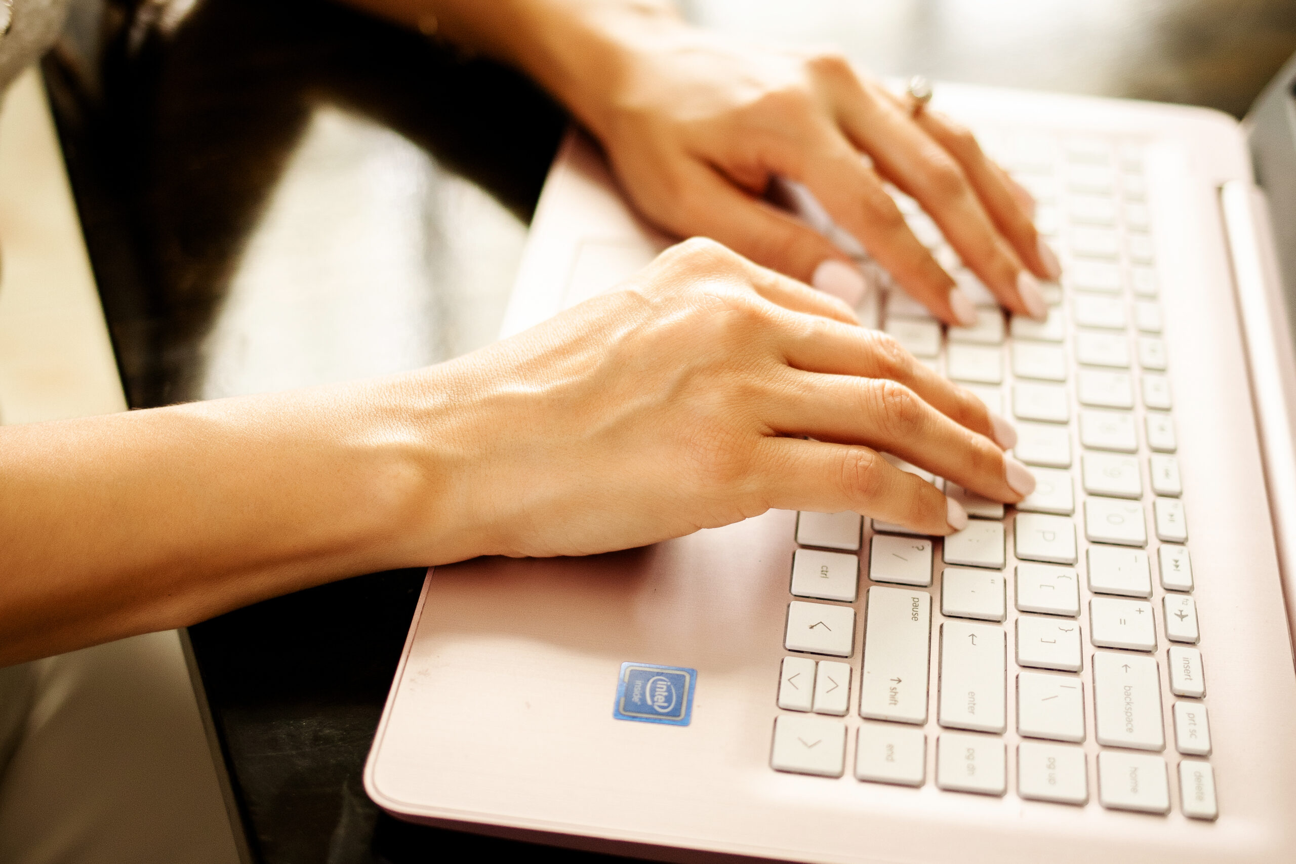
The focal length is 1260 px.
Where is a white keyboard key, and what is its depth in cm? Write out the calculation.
Location: (896, 656)
Edges: (892, 719), (899, 589)
Apparent span = sqrt((899 - 892)**2 + (719 - 589)**2) = 130 px
True span ~ 3.3 cm
Depth = focal length * true span / apparent span = 1260 * 3.3 / 130 = 32.0 cm
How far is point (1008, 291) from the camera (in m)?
0.401
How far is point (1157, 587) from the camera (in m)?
0.336
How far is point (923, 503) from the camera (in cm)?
33.7
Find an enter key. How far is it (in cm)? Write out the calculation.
Location: (972, 676)
Edges: (970, 624), (975, 730)
Apparent span = sqrt((975 - 970)**2 + (730 - 624)**2) = 106 px
True span ~ 2.7 cm
Depth = focal length * true span / apparent span = 1260 * 2.7 / 106 = 32.1 cm
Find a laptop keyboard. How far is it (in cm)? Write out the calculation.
Location: (1035, 565)
Edges: (977, 793), (1102, 140)
Apparent span = sqrt((1102 - 977)**2 + (793 - 140)**2) = 665 px
True span ~ 17.6 cm
Depth = focal length * true span / apparent span = 1260 * 17.6 / 665 = 33.3 cm
